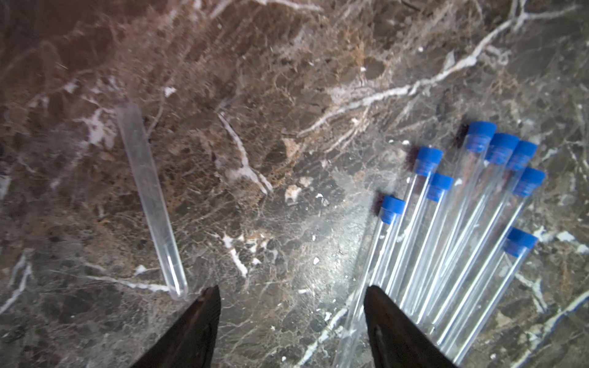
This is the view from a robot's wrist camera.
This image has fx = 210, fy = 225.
* **the test tube at (129, 118) left-right relation to gripper:** Left
* **sideways offset of the blue stopper at (428, 155) from fingertips:** Right 4.2 inches
* **tool tip to the test tube at (129, 118) along axis:** 4.0 inches
